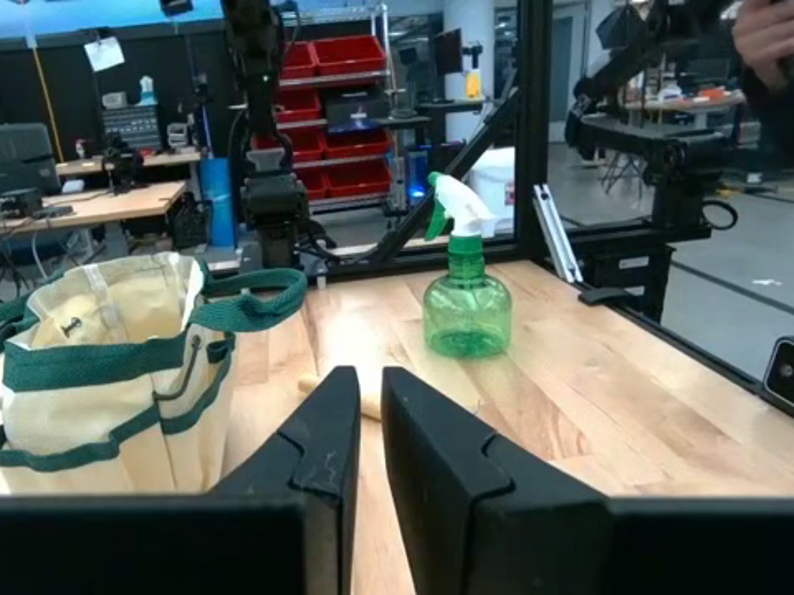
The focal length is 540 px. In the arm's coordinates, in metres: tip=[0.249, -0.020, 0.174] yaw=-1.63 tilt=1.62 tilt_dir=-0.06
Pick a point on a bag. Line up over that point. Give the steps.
Bag: pixel (113, 364)
Where the gripper would land: below the picture
Gap right in the picture ≈ -0.116 m
Gap up in the picture ≈ 0.136 m
Picture right, in the arm's axes = (cos(yaw), sin(yaw)) = (cos(-1.63), sin(-1.63)) = (-0.059, -0.998)
Picture up, in the arm's axes = (-sin(yaw), cos(yaw)) = (0.998, -0.059)
Move = gap right × picture right + gap up × picture up = -0.116 × (-0.059, -0.998) + 0.136 × (0.998, -0.059) = (0.143, 0.108) m
New position = tip + move = (0.249, -0.020) + (0.143, 0.108) = (0.392, 0.088) m
Length of the move = √(0.143² + 0.108²) = 0.179 m
Lined up before moving (within 0.02 m)? 0.179 ≥ 0.02, so no
